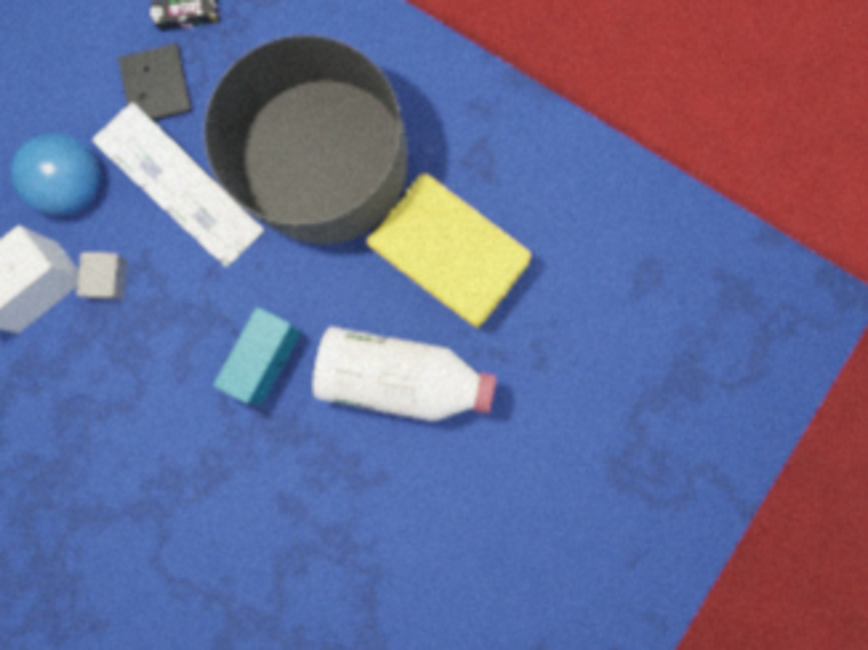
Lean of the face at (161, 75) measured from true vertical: 89°
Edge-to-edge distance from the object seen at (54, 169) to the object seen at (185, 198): 11 millimetres
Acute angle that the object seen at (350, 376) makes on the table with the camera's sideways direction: 11°
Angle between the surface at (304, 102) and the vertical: 89°
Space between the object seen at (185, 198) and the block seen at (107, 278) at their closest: 55 millimetres
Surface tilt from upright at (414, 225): 90°
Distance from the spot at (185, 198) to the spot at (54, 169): 101 millimetres
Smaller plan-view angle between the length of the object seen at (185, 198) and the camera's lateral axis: 45°
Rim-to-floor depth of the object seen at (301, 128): 90 millimetres
